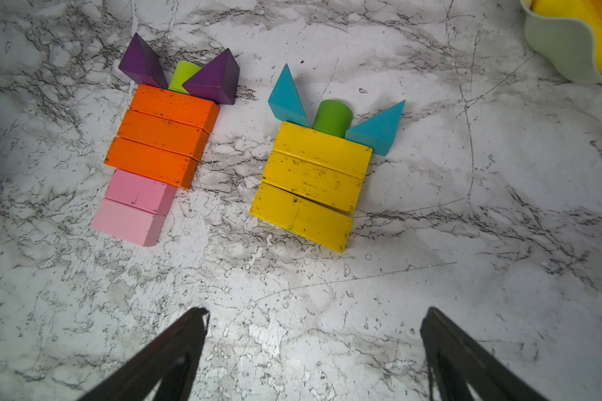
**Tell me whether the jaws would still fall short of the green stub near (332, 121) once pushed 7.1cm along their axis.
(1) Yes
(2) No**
1

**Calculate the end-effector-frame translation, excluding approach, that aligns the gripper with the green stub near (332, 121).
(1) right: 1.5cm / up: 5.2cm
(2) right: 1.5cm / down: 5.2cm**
1

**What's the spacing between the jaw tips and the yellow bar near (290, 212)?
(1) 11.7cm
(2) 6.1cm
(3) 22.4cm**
1

